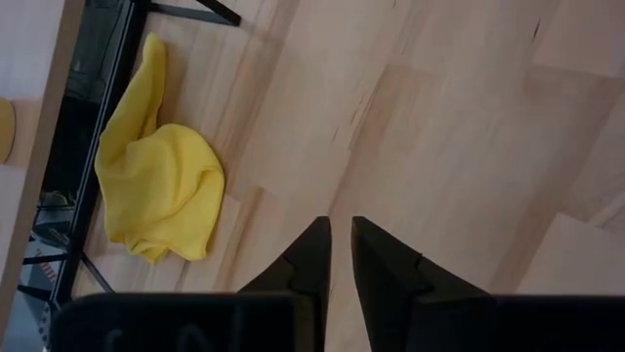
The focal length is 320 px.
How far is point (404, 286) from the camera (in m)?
0.06
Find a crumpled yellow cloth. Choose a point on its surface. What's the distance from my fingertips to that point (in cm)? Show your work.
Where the fingertips would meet: at (344, 234), depth ≈ 11.0 cm
Crumpled yellow cloth: at (161, 197), depth ≈ 36.8 cm
Forward = object depth - fingertip depth = 36.8 - 11.0 = 25.8 cm
Right of the fingertips ≈ -18.9 cm
Down from the fingertips ≈ 0.2 cm
Distance = sqrt(forward^2 + right^2 + down^2) = sqrt(25.8^2 + (-18.9)^2 + 0.2^2) = 32.0 cm
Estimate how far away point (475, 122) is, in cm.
20.7
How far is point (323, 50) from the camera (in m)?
0.28
